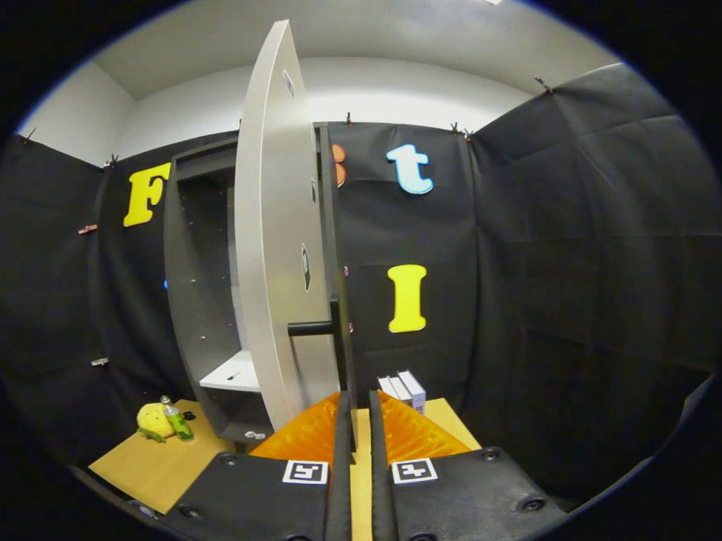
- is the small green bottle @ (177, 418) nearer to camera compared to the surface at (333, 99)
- Yep.
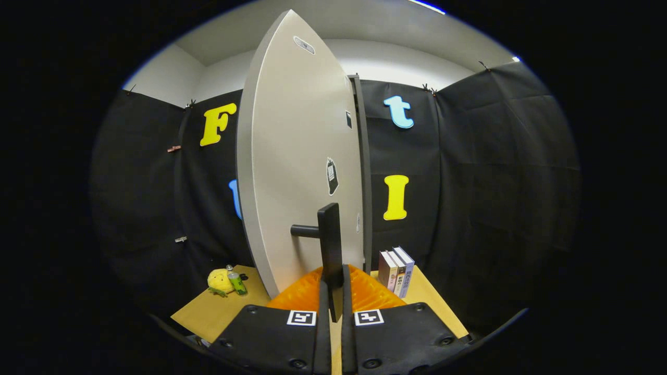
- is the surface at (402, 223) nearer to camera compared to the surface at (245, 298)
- Nope.
